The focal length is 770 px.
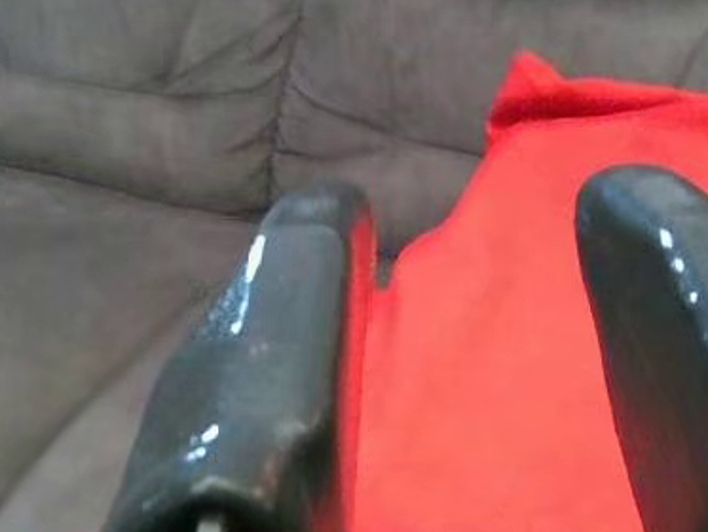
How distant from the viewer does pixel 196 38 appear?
2.715 feet

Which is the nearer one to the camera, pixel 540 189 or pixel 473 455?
pixel 473 455

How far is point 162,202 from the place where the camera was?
34.42 inches

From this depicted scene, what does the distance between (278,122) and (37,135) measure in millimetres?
303

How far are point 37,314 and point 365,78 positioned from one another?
0.38m

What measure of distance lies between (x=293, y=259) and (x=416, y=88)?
682 mm

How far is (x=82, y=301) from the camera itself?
0.70 m

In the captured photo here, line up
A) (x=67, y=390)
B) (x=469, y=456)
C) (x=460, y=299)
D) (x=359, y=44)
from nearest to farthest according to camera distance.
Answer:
1. (x=469, y=456)
2. (x=460, y=299)
3. (x=67, y=390)
4. (x=359, y=44)

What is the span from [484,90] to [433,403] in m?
0.38

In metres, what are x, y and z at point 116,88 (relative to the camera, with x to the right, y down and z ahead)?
(-0.269, -0.202, 0.866)

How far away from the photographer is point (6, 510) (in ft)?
1.74

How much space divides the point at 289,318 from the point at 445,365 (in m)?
0.38

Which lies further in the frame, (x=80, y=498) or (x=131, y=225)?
(x=131, y=225)

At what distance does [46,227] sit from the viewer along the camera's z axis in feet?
2.65

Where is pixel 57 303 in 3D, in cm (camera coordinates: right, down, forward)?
(-26.6, 3.3, 69.3)

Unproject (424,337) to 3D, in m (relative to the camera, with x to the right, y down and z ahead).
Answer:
(0.042, 0.042, 0.458)

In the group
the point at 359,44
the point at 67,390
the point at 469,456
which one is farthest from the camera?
the point at 359,44

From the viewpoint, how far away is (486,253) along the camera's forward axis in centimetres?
52.2

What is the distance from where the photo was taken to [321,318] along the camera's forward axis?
0.211ft

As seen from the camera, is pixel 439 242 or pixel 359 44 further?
pixel 359 44

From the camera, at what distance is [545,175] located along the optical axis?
1.916 ft

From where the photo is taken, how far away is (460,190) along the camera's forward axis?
2.356ft

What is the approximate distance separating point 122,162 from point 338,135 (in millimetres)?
265
